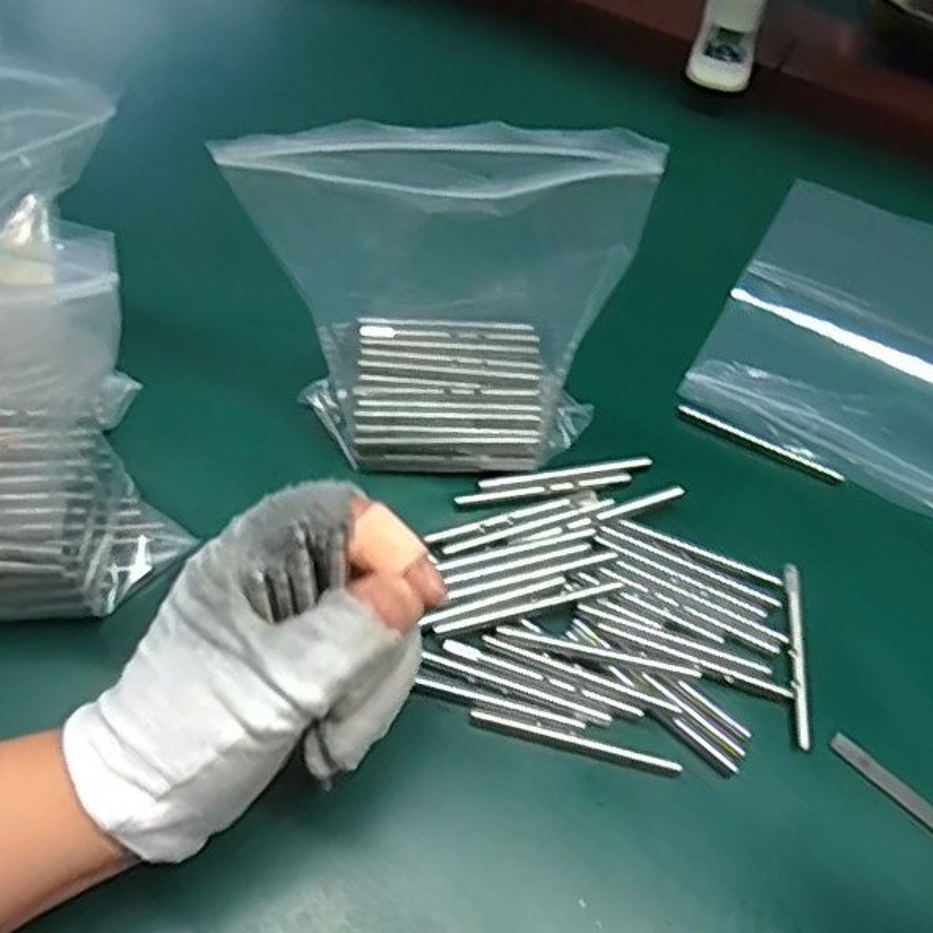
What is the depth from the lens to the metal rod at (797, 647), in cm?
36.2
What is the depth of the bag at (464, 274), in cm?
35.3
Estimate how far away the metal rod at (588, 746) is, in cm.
33.9
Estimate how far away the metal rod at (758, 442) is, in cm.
42.5
